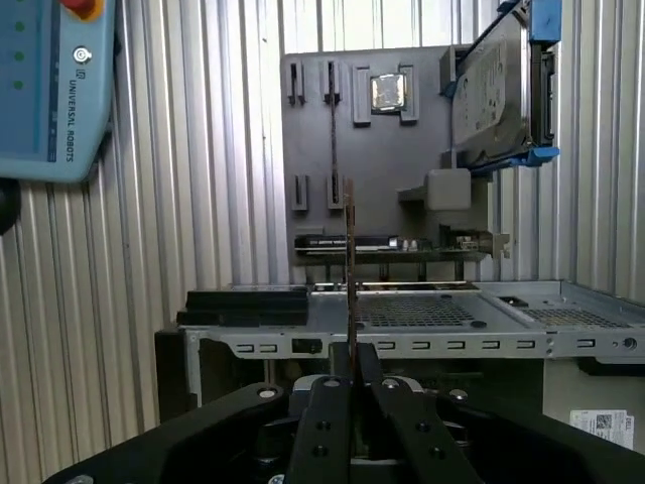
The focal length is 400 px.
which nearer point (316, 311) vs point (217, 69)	Point (316, 311)
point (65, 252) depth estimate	425 mm
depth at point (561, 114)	399 mm
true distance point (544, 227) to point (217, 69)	373 mm
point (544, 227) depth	409 mm
